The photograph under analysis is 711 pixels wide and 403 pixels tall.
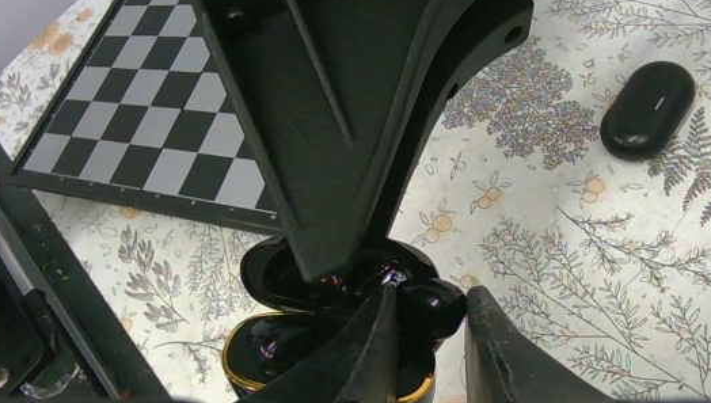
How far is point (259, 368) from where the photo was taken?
0.470ft

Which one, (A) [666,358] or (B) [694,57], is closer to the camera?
(A) [666,358]

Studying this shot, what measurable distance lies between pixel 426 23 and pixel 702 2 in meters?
0.301

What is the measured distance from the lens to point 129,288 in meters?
0.449

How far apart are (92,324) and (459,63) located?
37.3 centimetres

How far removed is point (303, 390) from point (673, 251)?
0.277 metres

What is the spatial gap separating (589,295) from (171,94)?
1.187ft

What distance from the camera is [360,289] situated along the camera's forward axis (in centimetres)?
15.3

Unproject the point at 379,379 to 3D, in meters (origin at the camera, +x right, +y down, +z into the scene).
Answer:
(0.004, 0.026, 0.086)

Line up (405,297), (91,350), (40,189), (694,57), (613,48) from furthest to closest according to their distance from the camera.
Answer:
(40,189) > (91,350) > (613,48) > (694,57) > (405,297)

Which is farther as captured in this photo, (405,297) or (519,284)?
(519,284)

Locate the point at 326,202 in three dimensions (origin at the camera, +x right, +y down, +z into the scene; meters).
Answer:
(-0.007, 0.000, 0.150)

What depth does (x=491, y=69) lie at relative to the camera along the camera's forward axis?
40.2 centimetres

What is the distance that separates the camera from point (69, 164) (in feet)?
1.672

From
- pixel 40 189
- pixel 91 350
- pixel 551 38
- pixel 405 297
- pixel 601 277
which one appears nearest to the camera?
pixel 405 297

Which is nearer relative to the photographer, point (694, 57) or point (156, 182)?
point (694, 57)

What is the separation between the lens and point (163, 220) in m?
0.466

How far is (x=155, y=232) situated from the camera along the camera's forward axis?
464mm

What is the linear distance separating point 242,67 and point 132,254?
0.338 meters

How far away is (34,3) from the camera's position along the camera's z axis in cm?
69.9

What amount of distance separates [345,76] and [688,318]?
0.228 m

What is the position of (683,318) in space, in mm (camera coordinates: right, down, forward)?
(167, 59, 278)

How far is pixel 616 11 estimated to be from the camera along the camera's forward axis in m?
0.381
